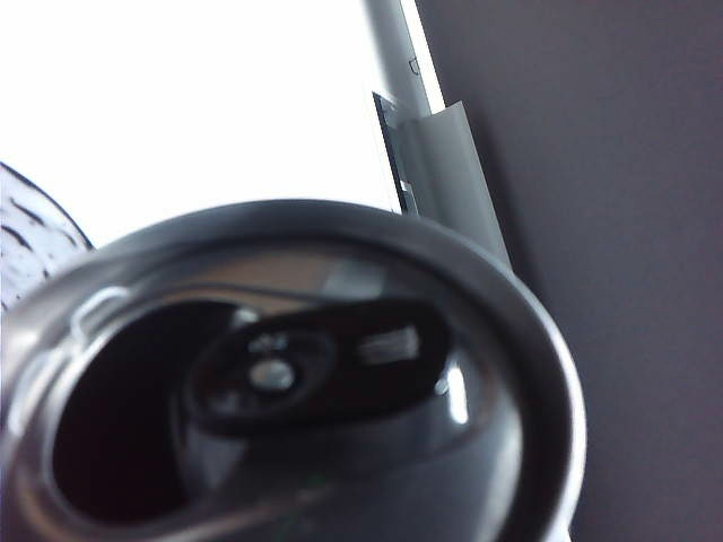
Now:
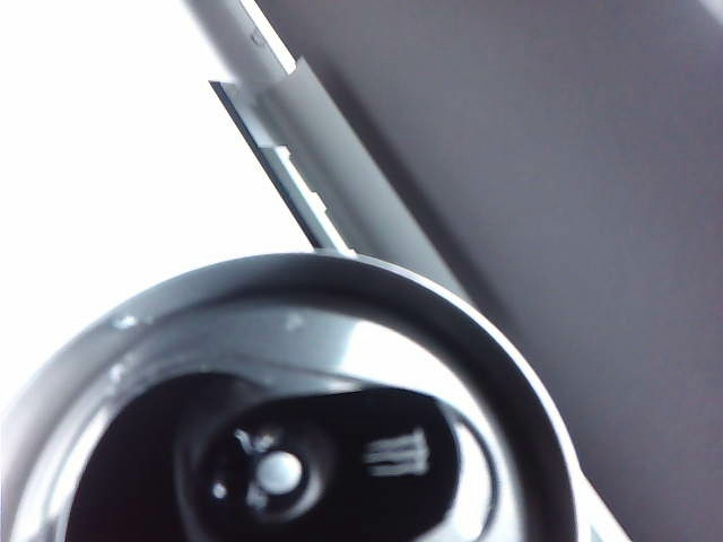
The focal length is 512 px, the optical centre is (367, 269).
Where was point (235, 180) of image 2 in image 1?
[376, 200]
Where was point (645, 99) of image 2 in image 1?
out of view
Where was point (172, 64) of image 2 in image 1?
[347, 66]
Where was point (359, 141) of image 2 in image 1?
[493, 203]
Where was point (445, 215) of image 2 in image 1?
[555, 306]
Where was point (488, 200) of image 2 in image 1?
[610, 310]
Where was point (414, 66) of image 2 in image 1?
[575, 152]
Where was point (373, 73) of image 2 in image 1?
[527, 144]
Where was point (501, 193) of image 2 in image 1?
[627, 308]
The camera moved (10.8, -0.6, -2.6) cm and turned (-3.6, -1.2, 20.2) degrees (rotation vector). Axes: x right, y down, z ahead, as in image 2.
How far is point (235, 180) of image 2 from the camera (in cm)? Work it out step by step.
Same point in image 1: (376, 200)
Lens distortion: small
Without the rotation = (376, 200) rotated by (3.6, 1.2, -20.2) degrees = (356, 167)
Disparity in x = 356 - 235 = 121 px
Pixels from centre = 356 - 367 = -11 px
Depth = (focal length · move right - pixels from centre · move ahead) / disparity = (512 · 10.8 - (-11) · (-2.6)) / 121 = (5529.6 - 28.6) / 121 = 5501 / 121 = 45.5 cm
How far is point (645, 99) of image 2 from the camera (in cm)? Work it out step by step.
Same point in image 1: out of view, so can't triangulate
Depth ≈ 39.7 cm
